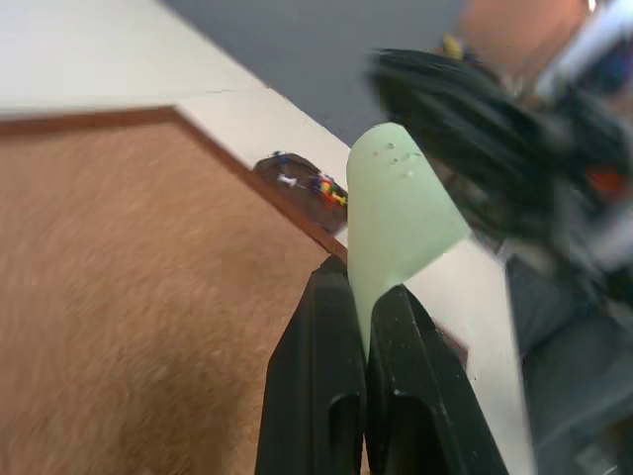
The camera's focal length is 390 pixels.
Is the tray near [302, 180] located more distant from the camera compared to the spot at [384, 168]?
Yep.
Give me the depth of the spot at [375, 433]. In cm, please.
Roughly 6.3 centimeters.
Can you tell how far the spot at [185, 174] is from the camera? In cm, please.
Roughly 25.1 centimeters.
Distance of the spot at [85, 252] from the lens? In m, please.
Roughly 0.167 meters.
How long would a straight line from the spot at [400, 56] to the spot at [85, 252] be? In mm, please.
Roughly 149 millimeters.
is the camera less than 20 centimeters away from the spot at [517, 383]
Nope.
